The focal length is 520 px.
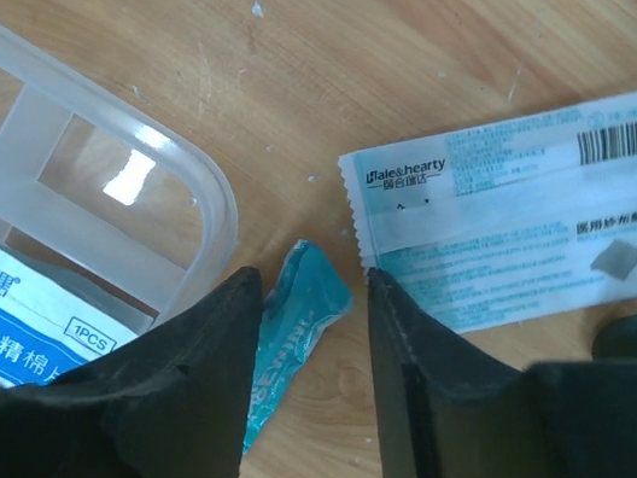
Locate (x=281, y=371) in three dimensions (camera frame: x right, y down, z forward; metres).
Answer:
(-0.011, 0.038, 0.153)

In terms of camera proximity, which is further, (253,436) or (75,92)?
(253,436)

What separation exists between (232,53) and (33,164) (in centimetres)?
6.1

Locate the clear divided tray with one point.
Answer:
(214,191)

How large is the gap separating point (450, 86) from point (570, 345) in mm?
86

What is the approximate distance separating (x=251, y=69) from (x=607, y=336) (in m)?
0.126

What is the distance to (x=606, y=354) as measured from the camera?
0.145 m

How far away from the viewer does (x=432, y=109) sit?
5.51 inches

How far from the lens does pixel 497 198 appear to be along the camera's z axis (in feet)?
0.467

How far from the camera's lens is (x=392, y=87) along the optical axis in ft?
0.456

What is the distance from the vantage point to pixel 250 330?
12.5 centimetres

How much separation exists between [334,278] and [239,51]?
68 mm

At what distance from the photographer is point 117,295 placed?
149mm

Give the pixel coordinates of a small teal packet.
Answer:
(309, 293)

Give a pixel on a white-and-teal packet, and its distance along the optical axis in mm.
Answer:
[538,209], 143 mm

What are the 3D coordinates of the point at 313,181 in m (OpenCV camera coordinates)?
(-0.001, -0.016, 0.145)

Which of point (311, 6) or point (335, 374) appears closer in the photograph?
point (311, 6)

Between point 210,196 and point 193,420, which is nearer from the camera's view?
point 193,420

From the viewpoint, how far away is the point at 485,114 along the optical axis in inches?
5.51

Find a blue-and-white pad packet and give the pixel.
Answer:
(21, 328)

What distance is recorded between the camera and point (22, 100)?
0.388 feet
